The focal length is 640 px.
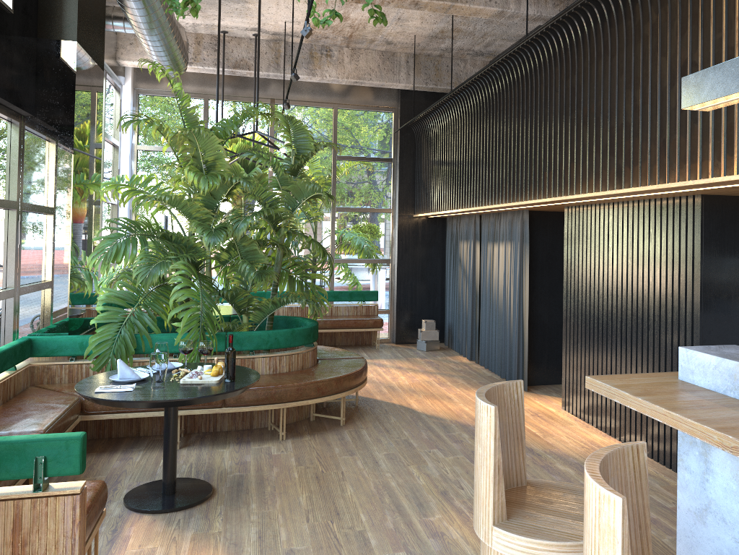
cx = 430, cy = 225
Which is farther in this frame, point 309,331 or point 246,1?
point 246,1

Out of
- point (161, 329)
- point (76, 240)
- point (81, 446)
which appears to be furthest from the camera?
point (161, 329)

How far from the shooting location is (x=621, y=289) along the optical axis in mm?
5441

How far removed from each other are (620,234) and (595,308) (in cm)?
77

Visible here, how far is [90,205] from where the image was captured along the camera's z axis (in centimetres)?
593

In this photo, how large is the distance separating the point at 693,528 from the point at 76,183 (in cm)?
521

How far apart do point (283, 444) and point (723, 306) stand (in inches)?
139

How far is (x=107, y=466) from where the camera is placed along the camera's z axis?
4.63m

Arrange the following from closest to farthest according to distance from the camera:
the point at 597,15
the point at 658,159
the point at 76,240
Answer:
the point at 658,159 → the point at 597,15 → the point at 76,240

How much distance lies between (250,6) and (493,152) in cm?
347

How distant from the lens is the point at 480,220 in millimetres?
8887

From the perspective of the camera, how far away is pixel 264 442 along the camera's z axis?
206 inches

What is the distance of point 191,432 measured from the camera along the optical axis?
544 cm

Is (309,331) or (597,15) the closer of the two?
(597,15)

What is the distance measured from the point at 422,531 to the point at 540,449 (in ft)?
5.78

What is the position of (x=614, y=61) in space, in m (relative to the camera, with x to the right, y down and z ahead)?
(1.36, -1.21, 4.74)

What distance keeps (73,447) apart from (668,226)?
404cm

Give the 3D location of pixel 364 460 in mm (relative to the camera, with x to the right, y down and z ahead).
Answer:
(-500, 1769, 4839)

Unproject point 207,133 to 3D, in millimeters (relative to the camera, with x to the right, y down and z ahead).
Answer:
(-2049, -851, 5880)

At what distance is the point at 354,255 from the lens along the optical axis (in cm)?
1022

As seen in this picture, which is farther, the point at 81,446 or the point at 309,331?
the point at 309,331

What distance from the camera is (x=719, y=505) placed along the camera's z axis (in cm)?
271

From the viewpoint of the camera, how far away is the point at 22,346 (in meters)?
4.91
